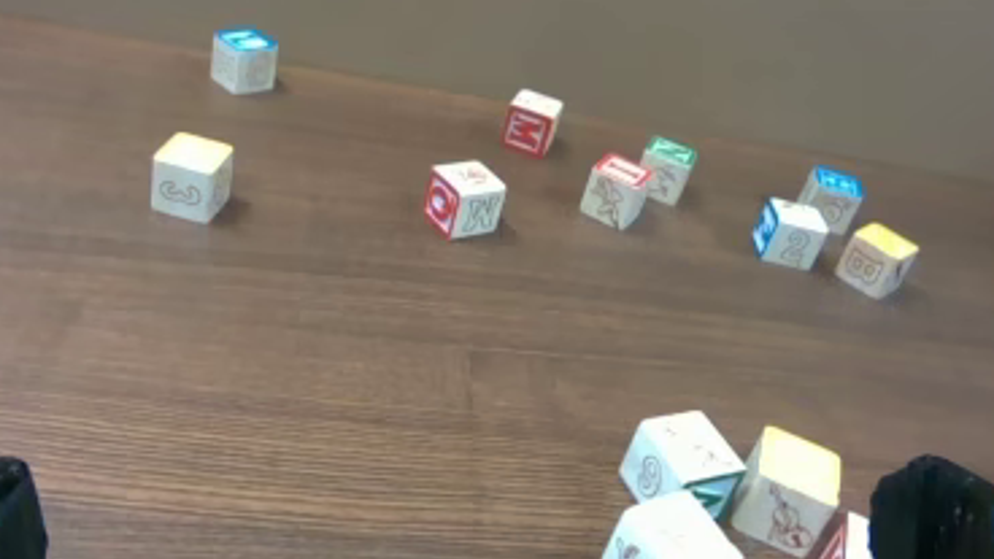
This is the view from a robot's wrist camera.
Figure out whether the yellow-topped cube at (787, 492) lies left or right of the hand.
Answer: Right
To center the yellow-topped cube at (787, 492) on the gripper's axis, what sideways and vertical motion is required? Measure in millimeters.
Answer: Right by 113 millimeters, down by 165 millimeters
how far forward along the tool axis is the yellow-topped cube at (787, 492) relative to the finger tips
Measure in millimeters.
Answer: 166 millimeters
